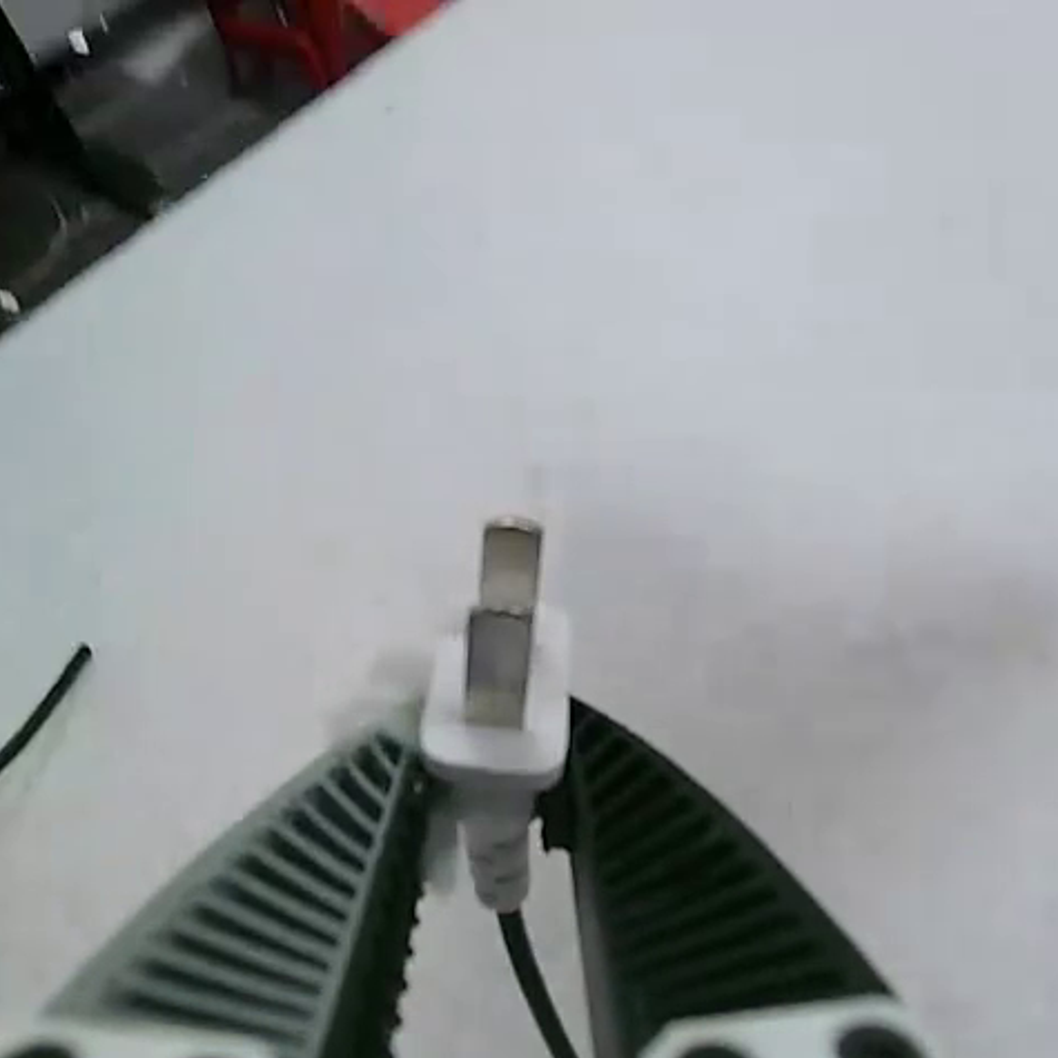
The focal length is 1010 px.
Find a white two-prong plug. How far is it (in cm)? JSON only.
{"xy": [495, 687], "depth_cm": 11.5}
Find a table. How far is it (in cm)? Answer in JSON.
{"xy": [885, 337], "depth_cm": 29.5}
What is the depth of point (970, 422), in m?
0.278
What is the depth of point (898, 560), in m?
0.261
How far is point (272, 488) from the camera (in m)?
0.299
